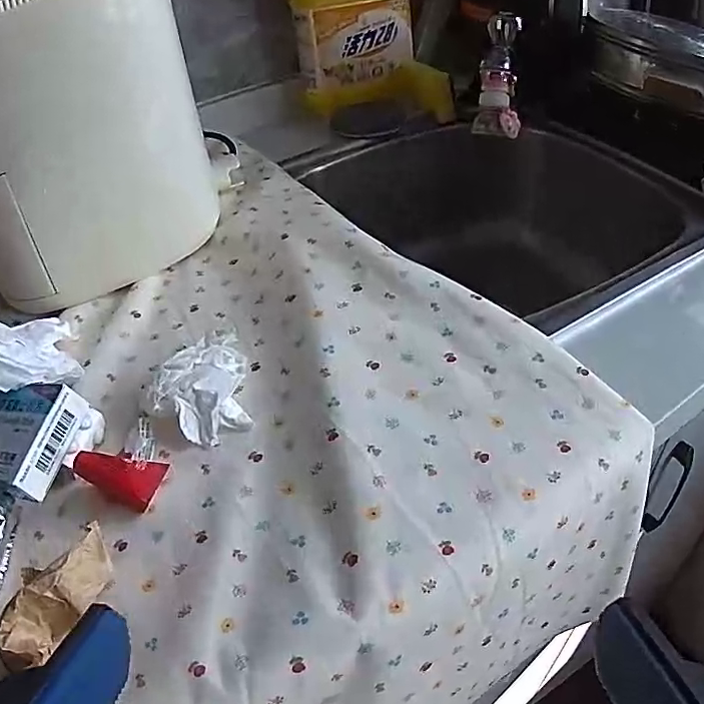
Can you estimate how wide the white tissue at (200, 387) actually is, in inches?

2.4 inches

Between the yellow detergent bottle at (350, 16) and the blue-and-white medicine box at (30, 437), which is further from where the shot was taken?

the yellow detergent bottle

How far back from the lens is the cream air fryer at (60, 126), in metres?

0.341 metres

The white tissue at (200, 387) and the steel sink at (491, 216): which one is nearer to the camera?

the white tissue

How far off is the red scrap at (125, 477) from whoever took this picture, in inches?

11.9 inches

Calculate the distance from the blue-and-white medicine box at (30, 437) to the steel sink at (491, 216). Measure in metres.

0.568 metres

